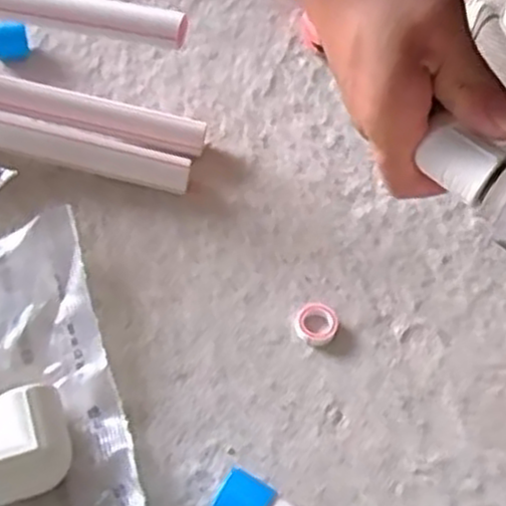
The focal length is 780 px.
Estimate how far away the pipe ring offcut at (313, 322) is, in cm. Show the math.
Opposite edges: (292, 324), (340, 324)
Physical size: about 2.4 cm
Apparent size = 340 - 292 = 48 px
Distance = focal length * physical size / apparent size = 780 * 2.4 / 48 = 39.0 cm
